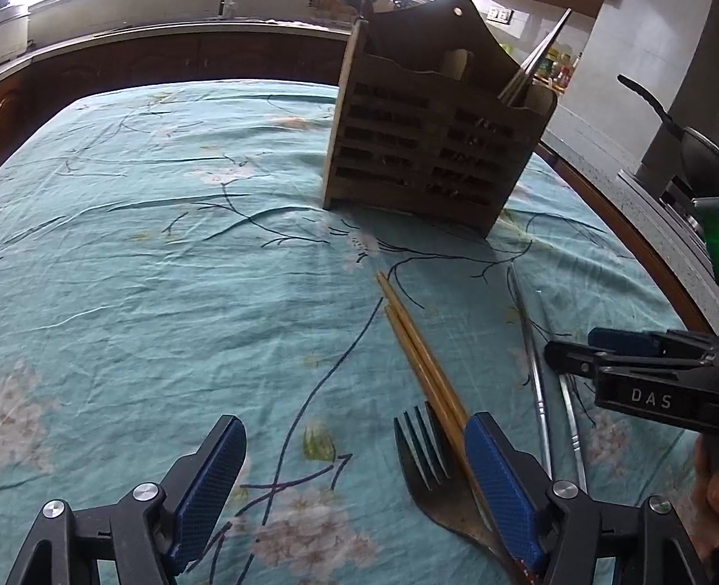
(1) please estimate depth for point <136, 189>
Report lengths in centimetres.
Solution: It's 22.9 centimetres away.
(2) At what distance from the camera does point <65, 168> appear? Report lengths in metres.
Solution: Close to 0.235 metres.
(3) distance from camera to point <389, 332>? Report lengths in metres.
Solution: 0.189 metres.
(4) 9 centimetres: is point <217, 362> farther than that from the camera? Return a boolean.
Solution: true
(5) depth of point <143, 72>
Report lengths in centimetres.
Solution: Point <143, 72> sits about 93.7 centimetres away.
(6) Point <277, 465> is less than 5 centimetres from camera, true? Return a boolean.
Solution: false
